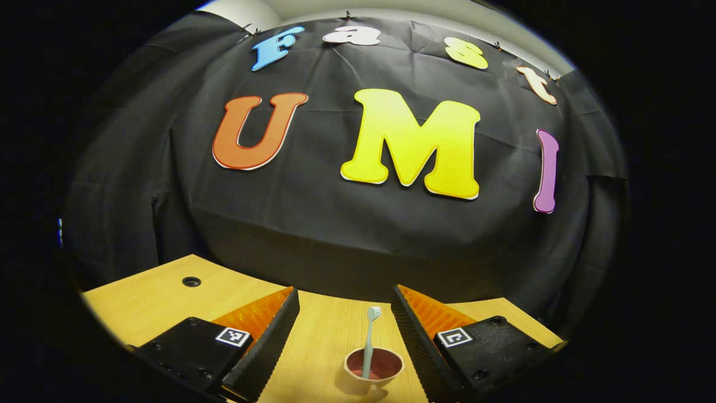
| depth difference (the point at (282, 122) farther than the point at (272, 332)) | 41.6 cm. |
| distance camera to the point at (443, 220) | 44.1 cm. |
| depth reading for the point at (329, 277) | 47.0 cm. |
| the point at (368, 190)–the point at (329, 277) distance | 27.9 cm. |
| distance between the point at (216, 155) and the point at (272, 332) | 60.0 cm. |
